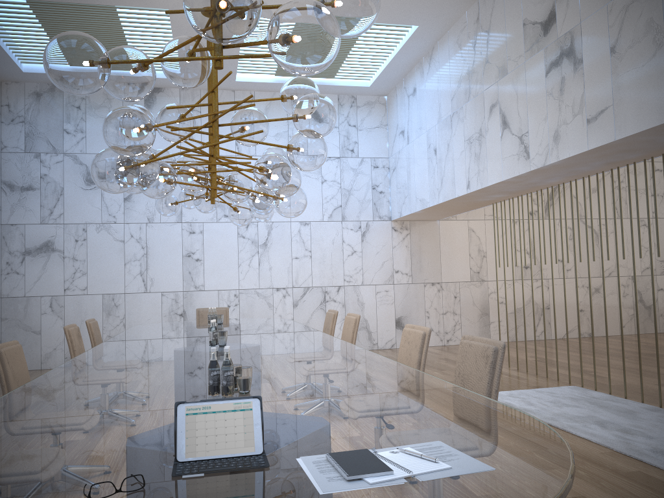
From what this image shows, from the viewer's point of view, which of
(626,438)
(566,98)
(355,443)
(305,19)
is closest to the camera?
(355,443)

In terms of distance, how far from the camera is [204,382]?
2934 mm

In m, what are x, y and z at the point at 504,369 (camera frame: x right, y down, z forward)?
(2.48, 1.73, 8.25)

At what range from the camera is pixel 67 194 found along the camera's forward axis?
10095 mm

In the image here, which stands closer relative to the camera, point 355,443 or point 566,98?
point 355,443

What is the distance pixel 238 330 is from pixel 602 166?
439 cm

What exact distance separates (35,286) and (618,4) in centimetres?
945

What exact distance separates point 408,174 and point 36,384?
26.5ft

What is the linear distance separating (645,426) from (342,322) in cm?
663

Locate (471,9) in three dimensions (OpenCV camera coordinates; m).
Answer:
(1.89, -3.25, 7.81)

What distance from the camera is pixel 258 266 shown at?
10719 mm

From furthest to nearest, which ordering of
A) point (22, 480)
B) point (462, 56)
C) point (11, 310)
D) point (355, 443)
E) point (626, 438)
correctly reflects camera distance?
point (11, 310), point (462, 56), point (626, 438), point (355, 443), point (22, 480)

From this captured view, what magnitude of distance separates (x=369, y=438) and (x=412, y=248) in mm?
9726

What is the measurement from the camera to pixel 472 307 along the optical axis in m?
11.6

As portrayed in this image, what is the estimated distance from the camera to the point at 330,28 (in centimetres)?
212

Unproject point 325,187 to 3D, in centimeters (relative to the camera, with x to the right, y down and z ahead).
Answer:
(-12, -119, 1109)

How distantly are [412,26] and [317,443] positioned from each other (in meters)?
7.97

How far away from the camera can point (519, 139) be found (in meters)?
6.67

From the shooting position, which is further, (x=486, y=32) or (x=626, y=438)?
(x=486, y=32)

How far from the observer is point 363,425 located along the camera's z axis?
197 cm

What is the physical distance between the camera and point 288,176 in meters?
4.19

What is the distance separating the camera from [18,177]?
32.6 feet

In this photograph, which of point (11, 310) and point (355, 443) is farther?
point (11, 310)
